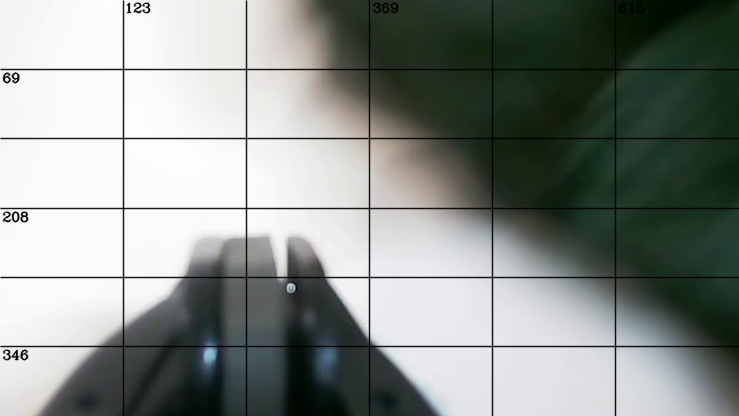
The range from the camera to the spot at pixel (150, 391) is 8.1 cm.
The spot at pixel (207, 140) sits 15.2 cm from the camera.
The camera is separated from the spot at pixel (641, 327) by 17.3 cm.
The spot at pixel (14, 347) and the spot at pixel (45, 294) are 1.4 cm apart.
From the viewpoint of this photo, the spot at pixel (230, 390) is 9.1 cm away.
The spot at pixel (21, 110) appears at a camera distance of 15.0 cm.
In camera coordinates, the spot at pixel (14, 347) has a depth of 15.3 cm.
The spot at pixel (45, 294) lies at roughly 15.3 cm from the camera.
